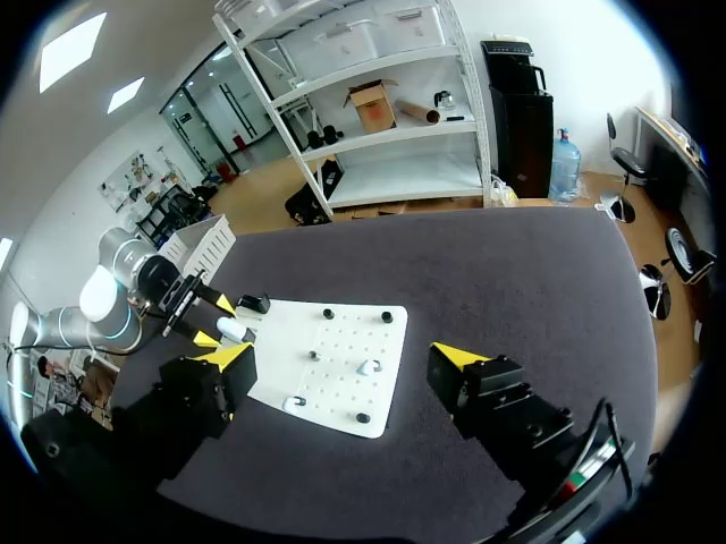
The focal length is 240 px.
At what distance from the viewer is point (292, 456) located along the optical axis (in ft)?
0.684

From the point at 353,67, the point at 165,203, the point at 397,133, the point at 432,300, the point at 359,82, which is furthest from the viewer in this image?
the point at 165,203

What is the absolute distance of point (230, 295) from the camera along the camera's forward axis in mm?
445

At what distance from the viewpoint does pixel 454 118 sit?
3.360 ft

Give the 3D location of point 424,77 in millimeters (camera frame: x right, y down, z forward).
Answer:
(495, -1225, 1159)

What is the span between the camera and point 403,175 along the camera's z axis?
5.256 feet

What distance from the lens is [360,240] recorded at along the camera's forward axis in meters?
0.405

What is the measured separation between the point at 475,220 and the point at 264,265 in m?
0.396

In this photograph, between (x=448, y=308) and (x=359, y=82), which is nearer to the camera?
(x=448, y=308)

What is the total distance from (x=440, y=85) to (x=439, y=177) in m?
0.661

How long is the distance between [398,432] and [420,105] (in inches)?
56.49

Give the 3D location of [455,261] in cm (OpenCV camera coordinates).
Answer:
(14.5, -0.4, 30.5)

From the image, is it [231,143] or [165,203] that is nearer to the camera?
[165,203]

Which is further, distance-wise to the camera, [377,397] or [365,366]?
[365,366]

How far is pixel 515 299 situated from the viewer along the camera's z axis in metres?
0.234

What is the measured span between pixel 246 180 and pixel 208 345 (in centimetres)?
387.2

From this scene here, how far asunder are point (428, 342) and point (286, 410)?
18.8 centimetres

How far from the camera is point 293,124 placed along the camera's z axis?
317.8 cm

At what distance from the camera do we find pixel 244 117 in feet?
10.262

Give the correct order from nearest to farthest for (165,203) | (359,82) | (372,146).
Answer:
(359,82)
(372,146)
(165,203)

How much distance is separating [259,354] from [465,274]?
1.006 ft

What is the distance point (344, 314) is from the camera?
31.1cm

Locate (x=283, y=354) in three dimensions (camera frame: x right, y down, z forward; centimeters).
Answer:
(-9.0, 12.2, 30.2)
